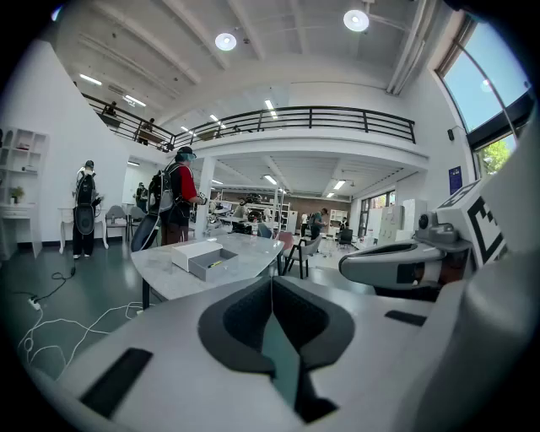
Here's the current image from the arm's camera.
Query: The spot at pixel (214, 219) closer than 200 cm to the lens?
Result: No
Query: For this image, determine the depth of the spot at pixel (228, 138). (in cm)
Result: About 280.4 cm
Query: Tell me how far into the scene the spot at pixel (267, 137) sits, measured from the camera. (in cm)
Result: About 249.4 cm
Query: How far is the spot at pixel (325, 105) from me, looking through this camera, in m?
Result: About 2.301 m
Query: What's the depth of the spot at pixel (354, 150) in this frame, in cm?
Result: About 203.3 cm
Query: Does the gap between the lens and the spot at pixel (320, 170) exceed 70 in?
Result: Yes
